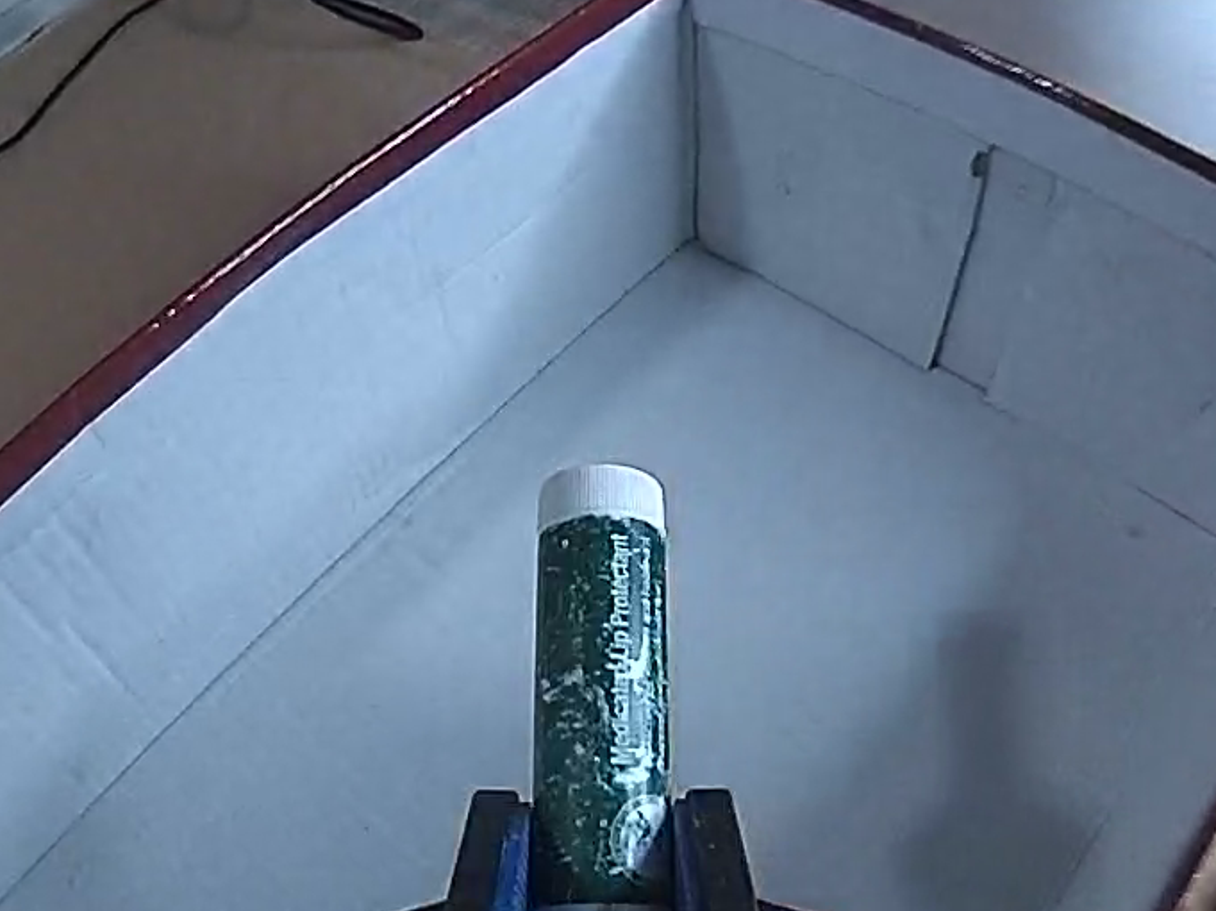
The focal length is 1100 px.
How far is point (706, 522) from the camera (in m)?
0.268
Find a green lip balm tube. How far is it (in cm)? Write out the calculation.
Pixel: (597, 543)
Opposite edges: (534, 768), (668, 768)
Apparent size = 668 − 534 = 134 px
Real size ≈ 1.5 cm
Depth = focal length × real size / apparent size = 1100 × 1.5 / 134 = 12.3 cm
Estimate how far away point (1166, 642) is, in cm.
24.3
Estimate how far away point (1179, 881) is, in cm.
11.9
